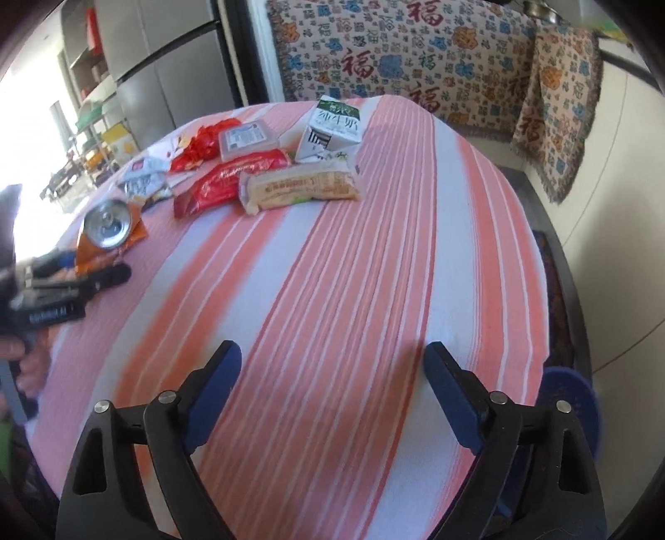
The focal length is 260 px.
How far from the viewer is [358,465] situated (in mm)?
84

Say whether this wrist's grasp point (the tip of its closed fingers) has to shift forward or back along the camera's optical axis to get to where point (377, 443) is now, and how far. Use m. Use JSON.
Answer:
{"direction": "back", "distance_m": 0.040}

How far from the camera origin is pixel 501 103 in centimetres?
60.3

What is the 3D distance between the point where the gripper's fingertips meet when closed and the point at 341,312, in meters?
0.018

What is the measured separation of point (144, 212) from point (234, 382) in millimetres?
234

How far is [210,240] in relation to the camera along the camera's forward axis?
0.584 ft

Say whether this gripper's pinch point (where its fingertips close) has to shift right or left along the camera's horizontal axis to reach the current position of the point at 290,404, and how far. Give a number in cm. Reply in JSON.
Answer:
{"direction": "left", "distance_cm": 1.9}

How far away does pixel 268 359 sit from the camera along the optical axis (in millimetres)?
119

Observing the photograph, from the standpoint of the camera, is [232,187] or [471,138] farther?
[471,138]

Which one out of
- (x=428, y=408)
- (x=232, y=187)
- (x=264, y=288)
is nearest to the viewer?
(x=428, y=408)

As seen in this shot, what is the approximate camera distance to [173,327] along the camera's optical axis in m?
0.135

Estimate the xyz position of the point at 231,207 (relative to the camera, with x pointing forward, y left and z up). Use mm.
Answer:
(200, 83, 56)

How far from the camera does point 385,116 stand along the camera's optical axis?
0.275 m

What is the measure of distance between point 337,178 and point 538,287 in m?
0.154

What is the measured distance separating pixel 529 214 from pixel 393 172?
3.112 feet

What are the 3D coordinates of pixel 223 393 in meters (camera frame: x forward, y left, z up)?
(0.089, 0.043, -0.048)

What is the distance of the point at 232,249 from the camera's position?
0.169 metres

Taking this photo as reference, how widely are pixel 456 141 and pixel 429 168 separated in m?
0.088

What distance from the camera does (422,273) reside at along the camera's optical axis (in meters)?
0.136

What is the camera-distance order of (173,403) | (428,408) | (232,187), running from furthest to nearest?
(232,187) > (428,408) > (173,403)

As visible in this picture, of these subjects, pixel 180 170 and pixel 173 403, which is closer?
pixel 173 403

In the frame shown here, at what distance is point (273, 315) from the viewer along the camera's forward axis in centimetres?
13.5

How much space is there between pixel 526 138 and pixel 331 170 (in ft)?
3.001

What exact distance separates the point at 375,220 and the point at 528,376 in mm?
133

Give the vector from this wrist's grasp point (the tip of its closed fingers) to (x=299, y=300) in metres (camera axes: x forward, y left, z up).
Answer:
(0.009, 0.018, 0.022)

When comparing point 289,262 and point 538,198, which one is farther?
point 538,198

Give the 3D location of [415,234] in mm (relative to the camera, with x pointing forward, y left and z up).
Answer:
(154, -54, 25)
